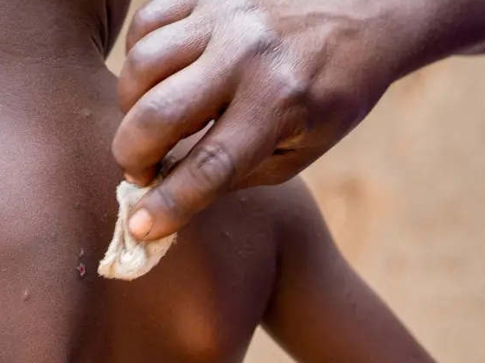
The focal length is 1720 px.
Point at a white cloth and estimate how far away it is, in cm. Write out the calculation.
Pixel: (129, 245)
Endpoints: (126, 278), (165, 165)
Size in the image = √((165 - 126)² + (278 - 165)²) = 120 px
Actual size ≈ 5.0 cm
Distance from the camera = focal length · actual size / size in the image = 1720 · 5.0 / 120 = 71.7 cm
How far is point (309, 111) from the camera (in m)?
0.745
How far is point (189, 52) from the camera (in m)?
0.727
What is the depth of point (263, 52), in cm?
73.2
